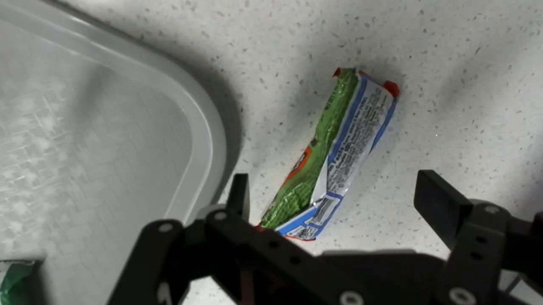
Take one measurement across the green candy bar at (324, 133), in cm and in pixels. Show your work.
True size ≈ 10.6 cm
Edges: (278, 225), (356, 71)
Size in pixels = sqrt((356 - 278)^2 + (225 - 71)^2) = 173 px
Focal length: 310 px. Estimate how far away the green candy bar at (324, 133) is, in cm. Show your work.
Depth = focal length * true size / size in pixels = 310 * 10.6 / 173 = 19.0 cm
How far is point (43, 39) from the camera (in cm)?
16.3
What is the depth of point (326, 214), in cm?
20.7
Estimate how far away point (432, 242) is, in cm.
25.4
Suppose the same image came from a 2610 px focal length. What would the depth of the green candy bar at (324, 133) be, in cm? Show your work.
Depth = focal length * true size / size in pixels = 2610 * 10.6 / 173 = 159.9 cm
